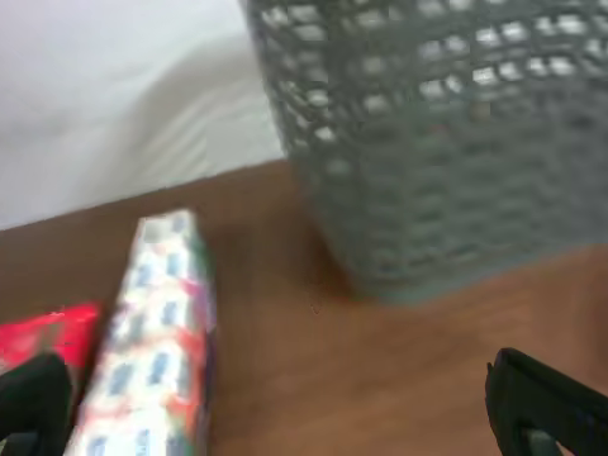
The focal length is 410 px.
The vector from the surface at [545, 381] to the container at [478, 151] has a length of 21.9cm.
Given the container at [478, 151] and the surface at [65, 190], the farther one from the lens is the surface at [65, 190].
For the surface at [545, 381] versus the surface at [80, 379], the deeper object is the surface at [80, 379].
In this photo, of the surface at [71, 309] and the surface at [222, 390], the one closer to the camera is the surface at [222, 390].
